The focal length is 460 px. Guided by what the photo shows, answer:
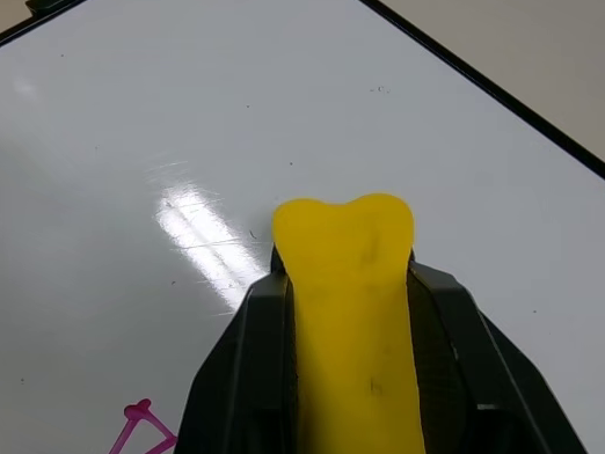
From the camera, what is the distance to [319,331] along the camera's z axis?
0.301 ft

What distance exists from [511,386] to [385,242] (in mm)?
44

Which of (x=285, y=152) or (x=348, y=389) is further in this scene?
(x=285, y=152)

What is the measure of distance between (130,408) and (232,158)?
0.08 metres

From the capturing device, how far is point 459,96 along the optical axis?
0.15m

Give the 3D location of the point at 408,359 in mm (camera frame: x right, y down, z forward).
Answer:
(21, 26, 88)

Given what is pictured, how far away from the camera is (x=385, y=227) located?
0.10 metres

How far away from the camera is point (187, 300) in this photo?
0.403 ft

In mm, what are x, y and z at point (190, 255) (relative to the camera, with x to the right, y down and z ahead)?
(-31, 8, 128)

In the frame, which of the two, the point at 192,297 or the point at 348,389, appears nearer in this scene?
the point at 348,389

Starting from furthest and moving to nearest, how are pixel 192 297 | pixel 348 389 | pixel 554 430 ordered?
pixel 192 297 > pixel 348 389 > pixel 554 430

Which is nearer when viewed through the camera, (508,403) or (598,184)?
(508,403)

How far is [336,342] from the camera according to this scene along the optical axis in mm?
90

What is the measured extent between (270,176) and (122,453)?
0.08 metres

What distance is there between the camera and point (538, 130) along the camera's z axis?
0.482 ft

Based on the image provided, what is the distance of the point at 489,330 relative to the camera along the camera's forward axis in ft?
0.24

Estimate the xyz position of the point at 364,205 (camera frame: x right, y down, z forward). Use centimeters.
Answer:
(1.4, -0.5, 10.7)

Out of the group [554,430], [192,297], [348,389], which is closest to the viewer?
[554,430]

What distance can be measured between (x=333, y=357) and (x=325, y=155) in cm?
7.0

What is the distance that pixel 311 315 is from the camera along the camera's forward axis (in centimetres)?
9.3

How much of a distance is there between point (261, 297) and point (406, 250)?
3.5 cm

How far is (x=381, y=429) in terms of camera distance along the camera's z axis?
8.2 centimetres

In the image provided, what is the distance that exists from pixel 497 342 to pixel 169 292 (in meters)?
0.09
